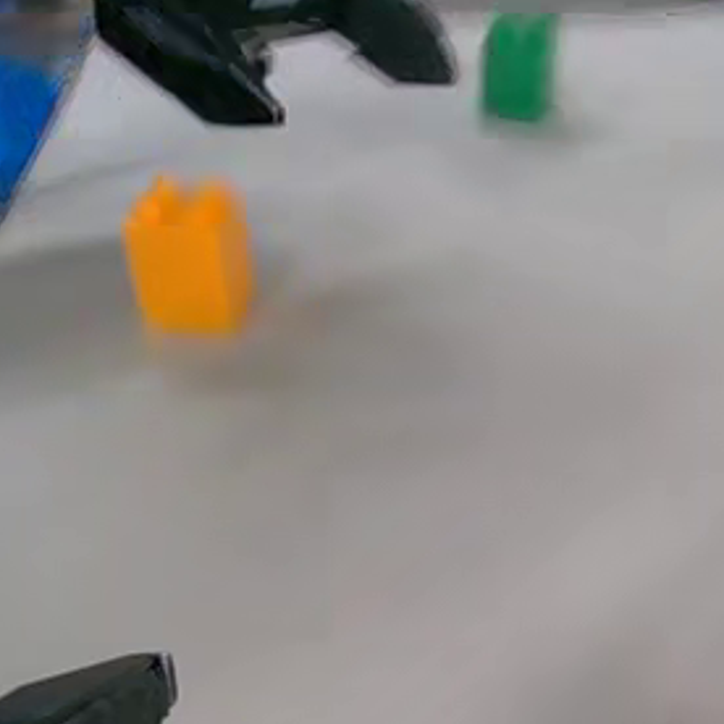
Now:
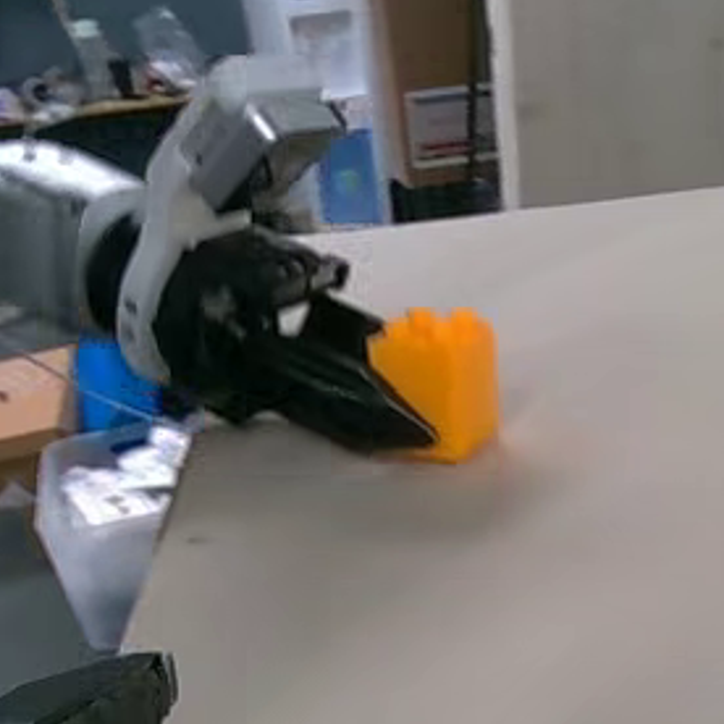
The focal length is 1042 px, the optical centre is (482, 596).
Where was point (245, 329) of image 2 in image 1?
moved
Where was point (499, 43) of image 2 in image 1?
out of view
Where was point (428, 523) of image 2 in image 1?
[174, 392]
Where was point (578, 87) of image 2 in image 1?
out of view
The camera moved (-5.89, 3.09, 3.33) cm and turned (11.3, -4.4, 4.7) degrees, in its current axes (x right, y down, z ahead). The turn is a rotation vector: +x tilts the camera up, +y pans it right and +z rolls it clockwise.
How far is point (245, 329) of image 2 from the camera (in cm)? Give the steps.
In image 1: it moved, so can't triangulate
Depth ≈ 35.0 cm
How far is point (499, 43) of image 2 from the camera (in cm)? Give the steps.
In image 1: out of view, so can't triangulate
Depth ≈ 102.1 cm
